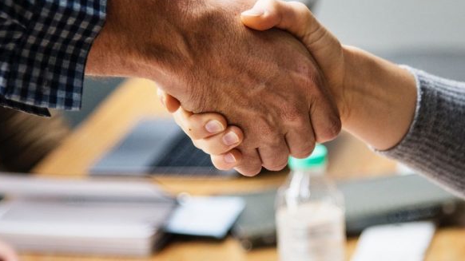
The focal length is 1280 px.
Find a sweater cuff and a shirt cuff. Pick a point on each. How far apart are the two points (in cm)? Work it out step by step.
Sweater cuff: at (418, 120), depth ≈ 97.2 cm
Shirt cuff: at (55, 35), depth ≈ 89.2 cm
Difference in the image plane ≈ 26.8 cm
Depth difference = 97.2 - 89.2 = 8.0 cm
Straight-line distance = √(difference in the image plane² + depth difference²) = √(26.8² + 8.0²) = 28.0 cm
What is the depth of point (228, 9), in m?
0.988
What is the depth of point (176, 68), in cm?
95.5
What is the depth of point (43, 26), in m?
0.886
